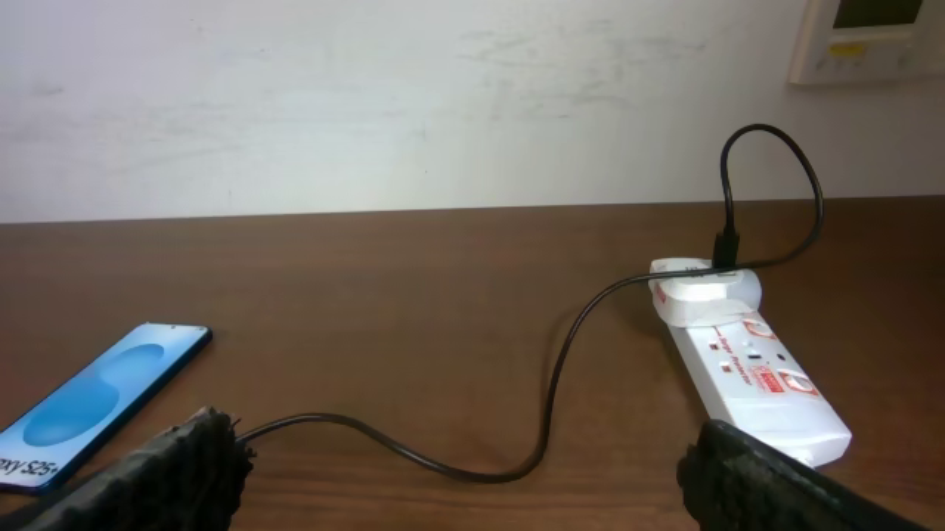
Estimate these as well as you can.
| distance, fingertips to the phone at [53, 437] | 0.354 metres |
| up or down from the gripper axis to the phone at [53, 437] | down |
